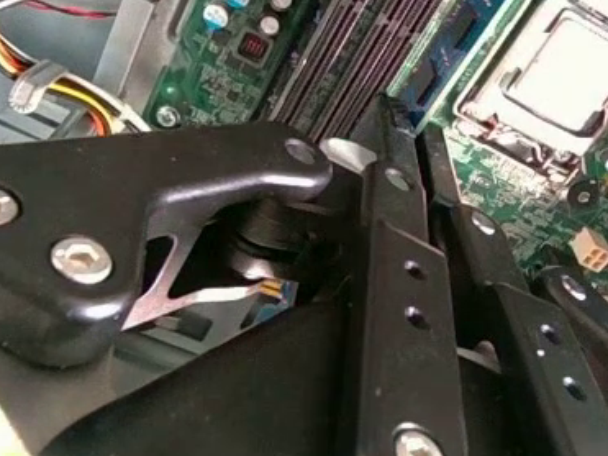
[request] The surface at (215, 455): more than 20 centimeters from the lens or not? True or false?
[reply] false
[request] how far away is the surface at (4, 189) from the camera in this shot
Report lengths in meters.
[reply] The camera is 0.078 meters from the surface at (4, 189).
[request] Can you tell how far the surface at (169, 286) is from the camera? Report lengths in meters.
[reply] It's 0.101 meters away.
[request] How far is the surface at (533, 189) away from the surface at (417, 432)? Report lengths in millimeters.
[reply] That's roughly 186 millimeters.
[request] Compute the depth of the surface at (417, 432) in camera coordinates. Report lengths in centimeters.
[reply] I'd estimate 6.9 centimeters.
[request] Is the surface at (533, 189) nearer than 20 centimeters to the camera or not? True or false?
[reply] false
